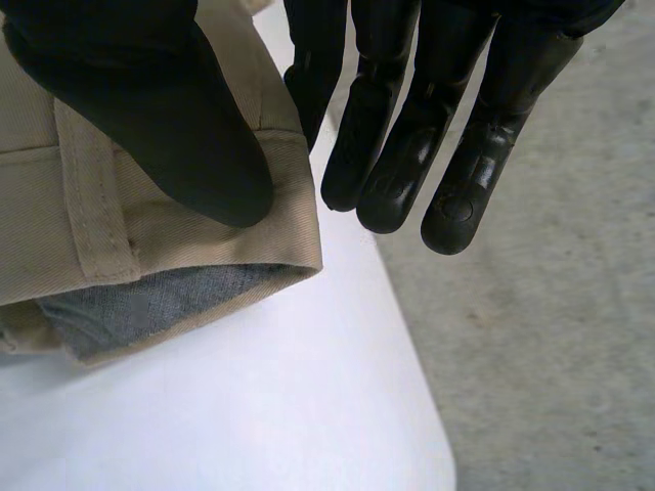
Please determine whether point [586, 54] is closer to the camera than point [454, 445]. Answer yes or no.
yes
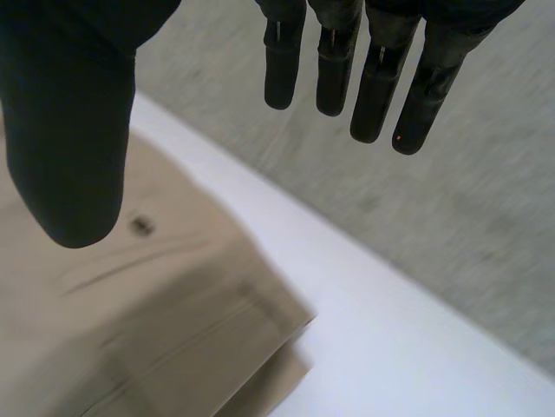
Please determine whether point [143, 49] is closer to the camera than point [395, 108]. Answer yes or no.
no
